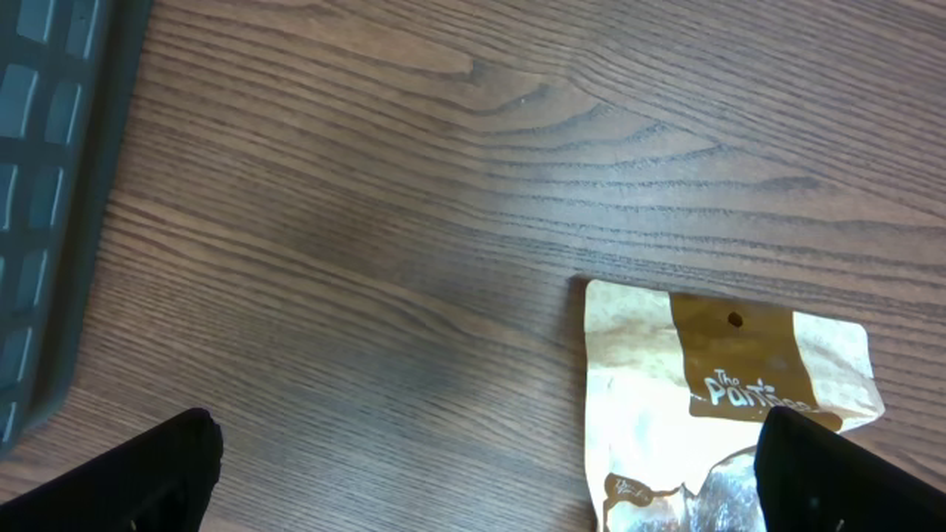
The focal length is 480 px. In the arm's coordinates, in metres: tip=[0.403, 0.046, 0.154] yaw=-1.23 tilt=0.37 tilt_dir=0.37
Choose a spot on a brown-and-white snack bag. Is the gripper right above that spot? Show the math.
Brown-and-white snack bag: pixel (701, 359)
Spot straight below the gripper: (476, 303)
Offset right in the image ≈ 0.113 m
Offset up in the image ≈ -0.024 m
Image right, in the arm's axes = (cos(yaw), sin(yaw)) = (cos(-1.23), sin(-1.23)) = (0.334, -0.942)
Image up, in the arm's axes = (-sin(yaw), cos(yaw)) = (0.942, 0.334)
Move = offset right · image right + offset up · image up = 0.113 · (0.334, -0.942) + (-0.024) · (0.942, 0.334) = (0.015, -0.114) m
New position = tip + move = (0.403, 0.046) + (0.015, -0.114) = (0.418, -0.068) m
Length of the move = √(0.015² + (-0.114)²) = 0.115 m
Lined up (within 0.02 m)? 0.115 ≥ 0.02, so no
